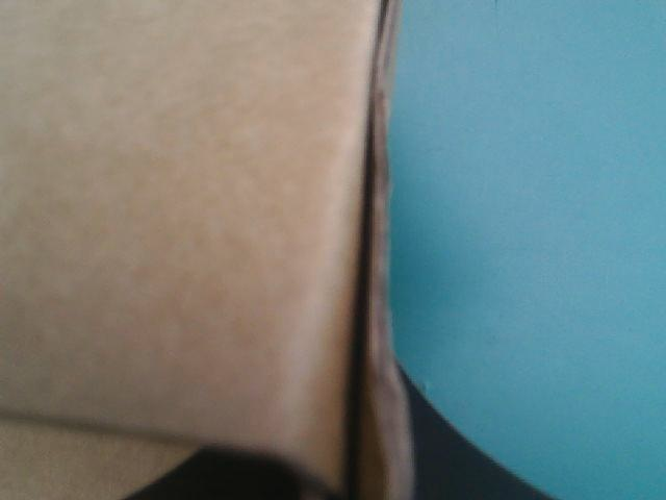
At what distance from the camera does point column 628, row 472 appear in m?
0.220
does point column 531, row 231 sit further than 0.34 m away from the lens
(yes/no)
No
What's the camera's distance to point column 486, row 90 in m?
0.217
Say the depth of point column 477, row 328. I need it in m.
0.224
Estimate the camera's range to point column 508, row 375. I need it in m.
0.223
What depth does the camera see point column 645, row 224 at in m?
0.213
